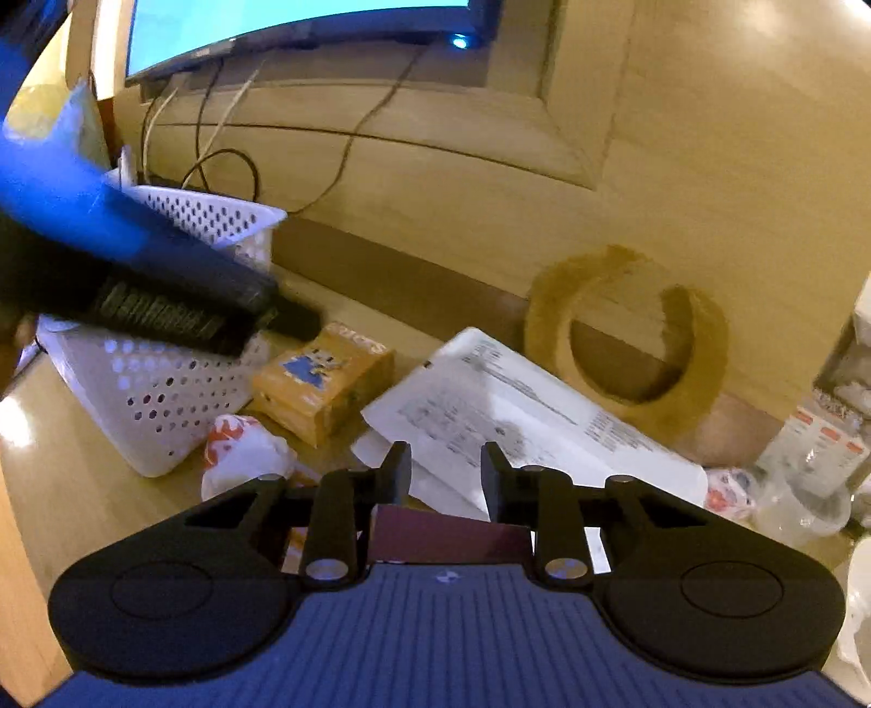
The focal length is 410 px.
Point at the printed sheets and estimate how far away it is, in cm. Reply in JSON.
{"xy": [522, 420], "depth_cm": 30.3}
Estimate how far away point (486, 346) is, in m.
0.363
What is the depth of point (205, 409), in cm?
29.0
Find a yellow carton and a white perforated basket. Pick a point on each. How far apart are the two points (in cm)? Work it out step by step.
Yellow carton: pixel (327, 382), depth ≈ 32.7 cm
White perforated basket: pixel (164, 402), depth ≈ 24.4 cm
Offset across the image ≈ 10.8 cm
Depth offset = 32.7 − 24.4 = 8.3 cm
Straight-line distance = √(offset across the image² + depth offset²) = √(10.8² + 8.3²) = 13.6 cm
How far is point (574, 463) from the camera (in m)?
0.277
